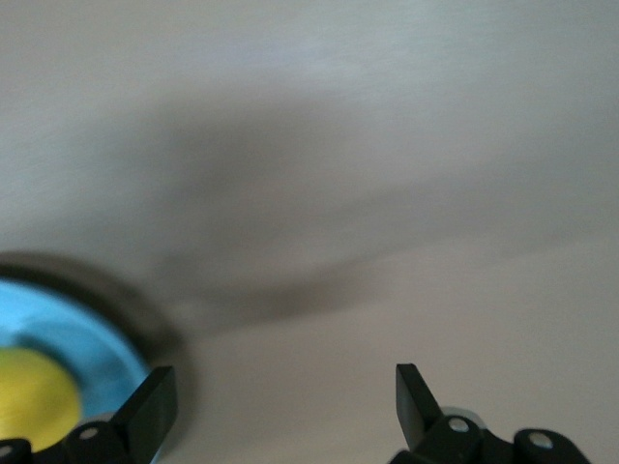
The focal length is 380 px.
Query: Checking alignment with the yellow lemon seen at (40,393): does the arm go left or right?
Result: left
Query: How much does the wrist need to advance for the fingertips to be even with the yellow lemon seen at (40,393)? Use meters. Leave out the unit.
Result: 0.056
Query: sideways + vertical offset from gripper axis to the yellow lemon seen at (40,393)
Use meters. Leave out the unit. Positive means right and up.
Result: -0.152, -0.043
